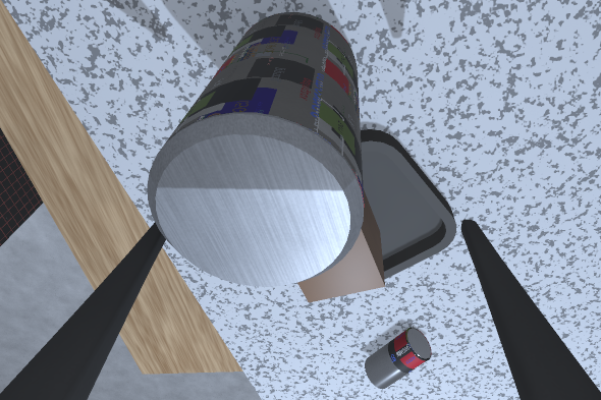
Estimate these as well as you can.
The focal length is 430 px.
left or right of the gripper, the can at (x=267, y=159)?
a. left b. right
a
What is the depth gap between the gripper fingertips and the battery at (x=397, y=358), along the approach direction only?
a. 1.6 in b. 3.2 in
b
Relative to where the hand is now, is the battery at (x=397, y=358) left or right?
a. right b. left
a
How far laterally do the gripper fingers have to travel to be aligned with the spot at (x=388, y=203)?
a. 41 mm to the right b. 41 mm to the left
a
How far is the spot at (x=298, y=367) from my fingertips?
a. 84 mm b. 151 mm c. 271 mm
c
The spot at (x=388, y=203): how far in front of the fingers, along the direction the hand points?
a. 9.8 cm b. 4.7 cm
a
